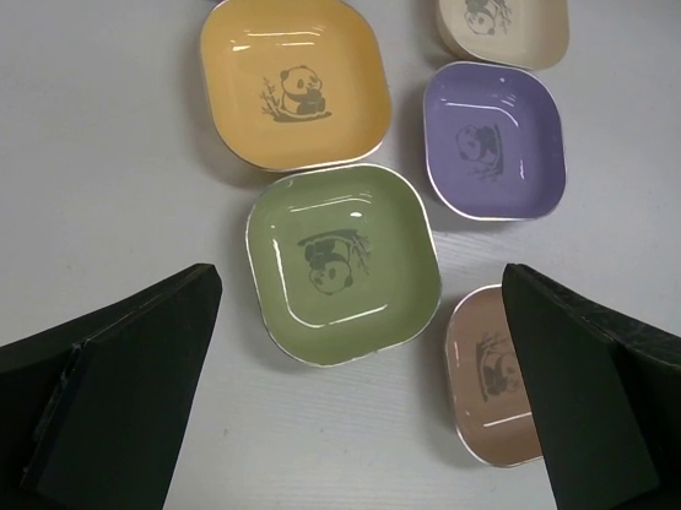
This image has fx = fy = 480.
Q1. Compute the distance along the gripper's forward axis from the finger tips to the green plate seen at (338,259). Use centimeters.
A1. 14.0

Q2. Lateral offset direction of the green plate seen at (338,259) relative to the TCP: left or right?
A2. left

